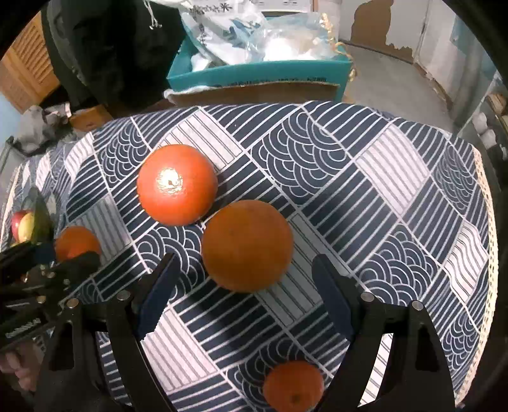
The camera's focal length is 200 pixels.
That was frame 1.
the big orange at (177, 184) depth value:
13 centimetres
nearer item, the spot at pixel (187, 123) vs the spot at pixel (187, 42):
the spot at pixel (187, 123)
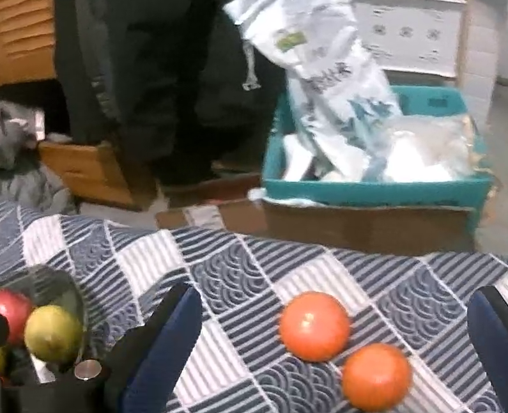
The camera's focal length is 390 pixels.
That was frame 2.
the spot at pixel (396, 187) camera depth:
54 centimetres
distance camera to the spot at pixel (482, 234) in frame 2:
88 centimetres
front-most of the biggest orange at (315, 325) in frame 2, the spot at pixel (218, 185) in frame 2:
the biggest orange at (315, 325) in frame 2
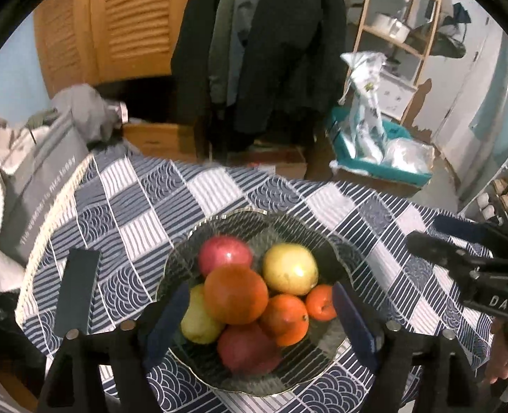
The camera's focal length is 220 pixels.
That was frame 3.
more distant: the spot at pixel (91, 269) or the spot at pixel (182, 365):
the spot at pixel (91, 269)
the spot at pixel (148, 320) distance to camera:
7 centimetres
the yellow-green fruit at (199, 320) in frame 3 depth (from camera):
20 centimetres
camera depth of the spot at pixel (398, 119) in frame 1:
16 centimetres
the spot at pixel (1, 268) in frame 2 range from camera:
51 centimetres
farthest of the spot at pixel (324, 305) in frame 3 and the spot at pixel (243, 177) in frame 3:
the spot at pixel (243, 177) in frame 3
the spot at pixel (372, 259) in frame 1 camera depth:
14 centimetres
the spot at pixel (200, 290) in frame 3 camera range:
23 centimetres
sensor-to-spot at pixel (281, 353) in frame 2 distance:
38 centimetres
